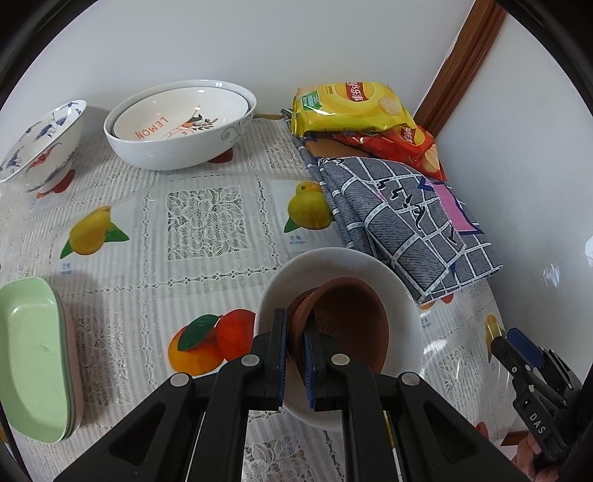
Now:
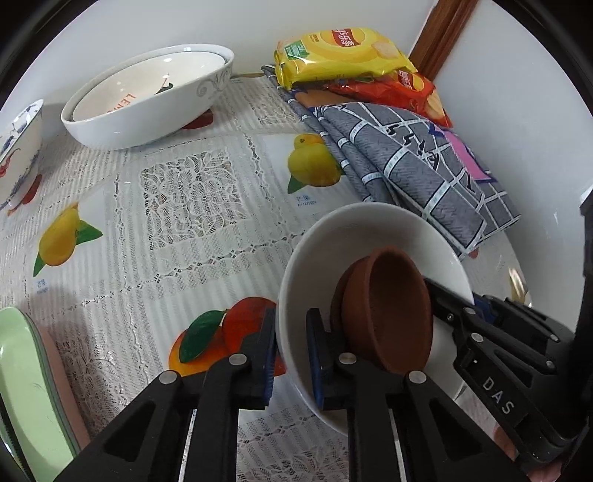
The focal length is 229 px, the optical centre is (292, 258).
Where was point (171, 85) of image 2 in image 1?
[200, 117]
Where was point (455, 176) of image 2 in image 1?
[438, 228]
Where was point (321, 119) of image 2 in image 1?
[322, 170]
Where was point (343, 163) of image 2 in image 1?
[334, 211]
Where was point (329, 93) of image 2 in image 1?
[336, 143]
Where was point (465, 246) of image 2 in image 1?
[424, 289]
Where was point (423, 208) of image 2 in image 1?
[391, 255]
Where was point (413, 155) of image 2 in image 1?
[391, 210]
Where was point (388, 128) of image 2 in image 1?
[379, 182]
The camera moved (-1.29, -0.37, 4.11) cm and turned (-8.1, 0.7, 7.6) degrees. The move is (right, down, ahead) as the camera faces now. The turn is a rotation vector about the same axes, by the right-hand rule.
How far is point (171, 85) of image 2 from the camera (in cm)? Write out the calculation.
Match in image 1: (200, 117)
Lens distortion: too large to triangulate
Estimated depth ≈ 19.8 cm
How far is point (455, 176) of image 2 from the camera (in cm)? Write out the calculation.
Match in image 1: (438, 228)
Lens distortion: too large to triangulate
Estimated depth ≈ 21.0 cm
